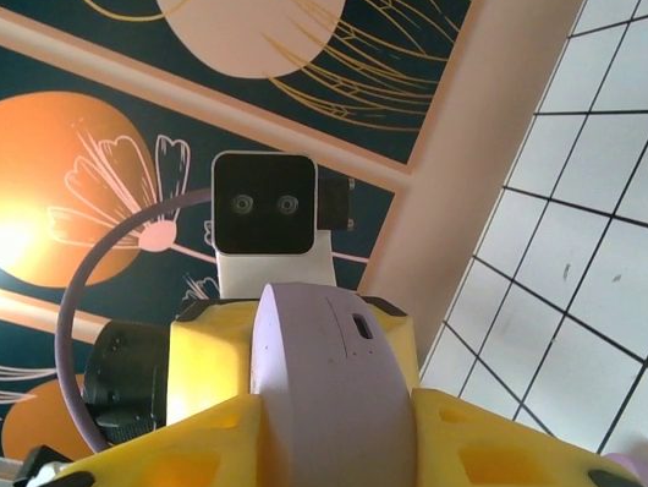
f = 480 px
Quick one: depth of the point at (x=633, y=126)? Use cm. 45.0 centimeters
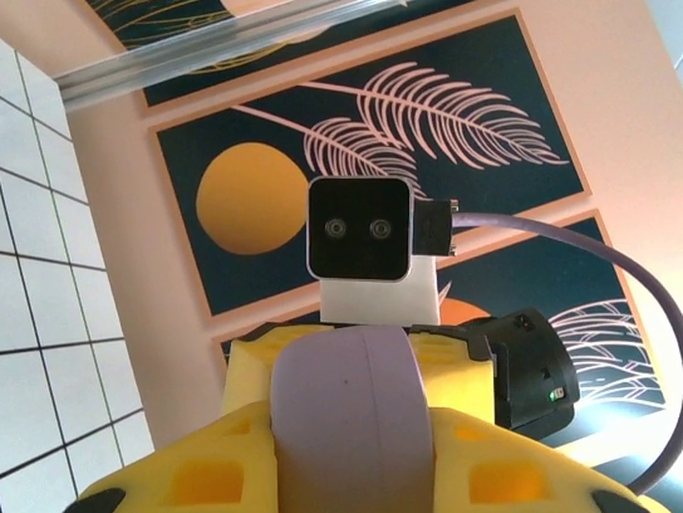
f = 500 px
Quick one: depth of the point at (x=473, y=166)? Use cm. 79.1 centimeters
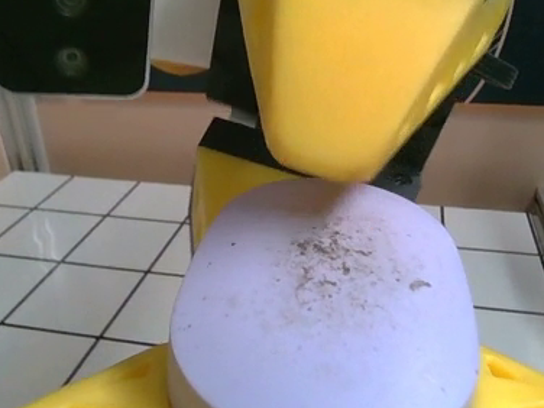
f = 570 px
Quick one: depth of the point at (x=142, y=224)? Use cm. 68.5 centimeters
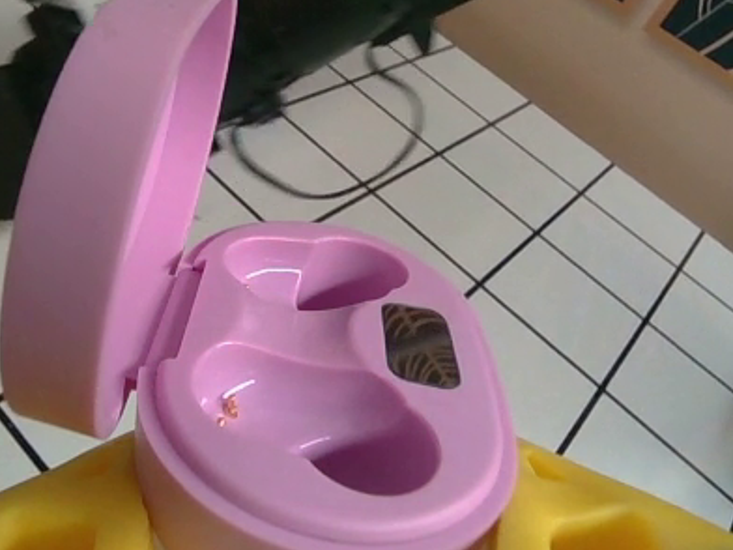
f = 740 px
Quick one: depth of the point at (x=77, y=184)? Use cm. 6.2 centimeters
